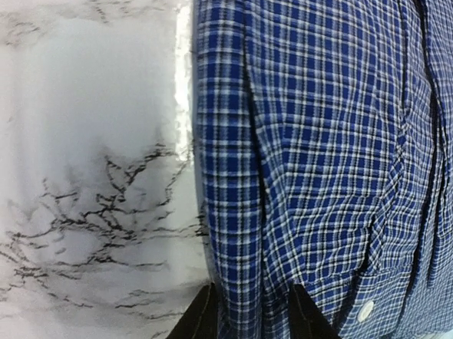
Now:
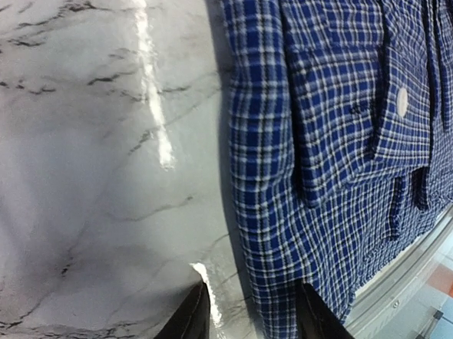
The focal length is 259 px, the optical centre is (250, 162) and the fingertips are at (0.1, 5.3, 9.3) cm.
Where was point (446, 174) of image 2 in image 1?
[424, 317]
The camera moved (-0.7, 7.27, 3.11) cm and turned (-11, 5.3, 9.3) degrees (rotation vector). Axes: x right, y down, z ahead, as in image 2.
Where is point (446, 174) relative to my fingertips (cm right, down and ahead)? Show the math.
Same point in image 1: (424, 317)
Lens distortion: too large to triangulate
Estimated depth ≈ 17.5 cm
Right of the camera ≈ 16.5 cm
Down from the camera ≈ 1.0 cm
Offset = (right, down, depth) - fingertips = (16.5, 1.0, 17.5) - (0.1, 5.3, 9.3) = (16.4, -4.3, 8.2) cm
Is that point where the fingertips would close? no
